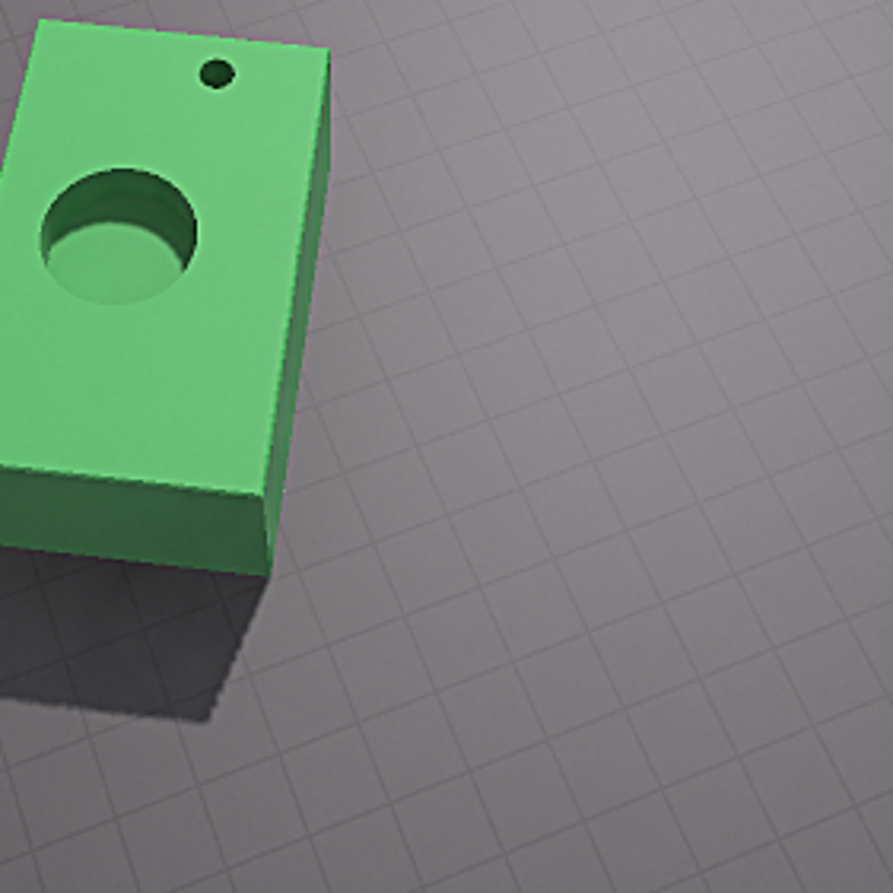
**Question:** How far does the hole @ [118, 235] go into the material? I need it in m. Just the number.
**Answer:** 0.010

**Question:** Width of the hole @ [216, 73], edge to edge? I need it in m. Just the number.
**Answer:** 0.007

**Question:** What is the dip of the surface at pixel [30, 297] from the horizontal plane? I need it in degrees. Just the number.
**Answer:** 0

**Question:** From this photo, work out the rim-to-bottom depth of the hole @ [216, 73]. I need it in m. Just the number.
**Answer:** 0.006

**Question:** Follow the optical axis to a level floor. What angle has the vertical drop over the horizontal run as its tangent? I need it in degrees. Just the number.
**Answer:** 67

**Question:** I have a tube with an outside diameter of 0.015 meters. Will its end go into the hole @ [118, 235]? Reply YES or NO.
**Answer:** YES

